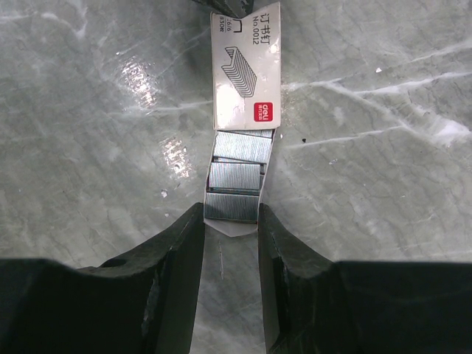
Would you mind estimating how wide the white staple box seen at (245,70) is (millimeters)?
33 mm
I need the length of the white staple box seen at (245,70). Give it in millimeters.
107 mm
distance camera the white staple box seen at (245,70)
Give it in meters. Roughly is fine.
0.14 m
